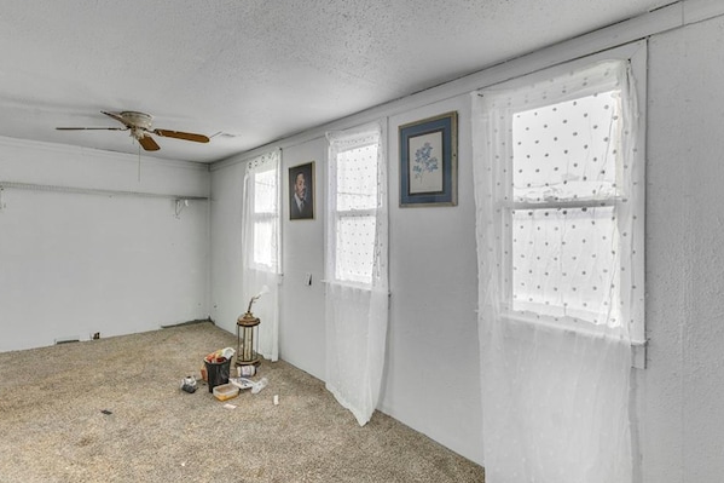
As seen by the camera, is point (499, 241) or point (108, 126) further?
point (108, 126)

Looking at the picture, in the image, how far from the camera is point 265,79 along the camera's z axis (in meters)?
2.38

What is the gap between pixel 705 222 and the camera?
60.4 inches

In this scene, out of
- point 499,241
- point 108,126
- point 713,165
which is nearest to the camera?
point 713,165

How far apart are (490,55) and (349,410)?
2.61m

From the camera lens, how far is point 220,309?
209 inches

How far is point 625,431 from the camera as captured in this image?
1.70 metres

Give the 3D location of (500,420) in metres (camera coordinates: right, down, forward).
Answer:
(0.75, 0.97, 2.06)

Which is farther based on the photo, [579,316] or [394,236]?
[394,236]

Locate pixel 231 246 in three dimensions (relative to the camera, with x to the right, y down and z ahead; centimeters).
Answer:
(-175, 6, 504)

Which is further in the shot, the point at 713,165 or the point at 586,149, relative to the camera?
the point at 586,149

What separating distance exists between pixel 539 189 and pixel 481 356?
0.97 meters

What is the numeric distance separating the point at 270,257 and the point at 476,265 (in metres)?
2.59

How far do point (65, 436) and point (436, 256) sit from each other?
2.76 m

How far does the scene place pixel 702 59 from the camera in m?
1.53

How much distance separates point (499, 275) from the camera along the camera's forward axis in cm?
211

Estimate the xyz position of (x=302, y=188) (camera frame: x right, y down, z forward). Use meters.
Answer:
(-0.58, -0.52, 3.69)

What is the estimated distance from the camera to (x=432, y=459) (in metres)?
2.34

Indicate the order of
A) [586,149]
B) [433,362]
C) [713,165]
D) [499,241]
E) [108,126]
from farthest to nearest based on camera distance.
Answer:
[108,126] → [433,362] → [499,241] → [586,149] → [713,165]

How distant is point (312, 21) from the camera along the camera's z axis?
1690 millimetres

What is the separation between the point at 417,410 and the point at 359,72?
2.27 meters

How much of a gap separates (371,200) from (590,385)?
1857 mm

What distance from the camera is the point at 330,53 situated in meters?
2.02
